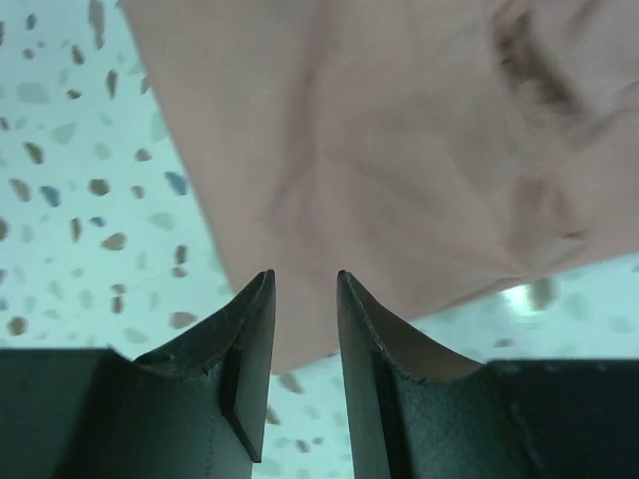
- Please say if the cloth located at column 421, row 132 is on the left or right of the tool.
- right
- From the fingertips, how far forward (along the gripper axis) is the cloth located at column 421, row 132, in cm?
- approx. 10.7 cm
